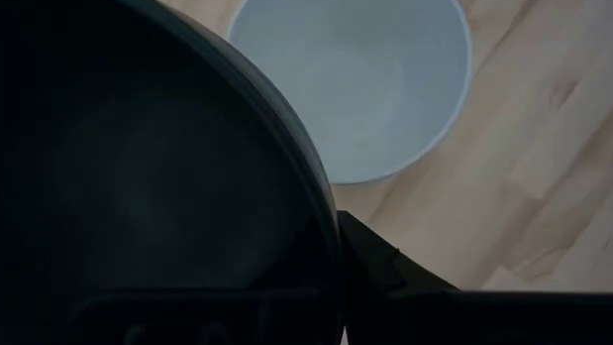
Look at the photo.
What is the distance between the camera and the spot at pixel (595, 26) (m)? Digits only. 0.340
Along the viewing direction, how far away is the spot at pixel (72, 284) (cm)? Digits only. 13.9
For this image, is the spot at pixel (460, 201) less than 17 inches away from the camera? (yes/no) yes
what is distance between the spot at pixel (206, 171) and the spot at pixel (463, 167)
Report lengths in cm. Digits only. 30.5
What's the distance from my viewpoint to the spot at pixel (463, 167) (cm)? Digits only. 34.9
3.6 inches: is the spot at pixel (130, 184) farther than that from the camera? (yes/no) yes
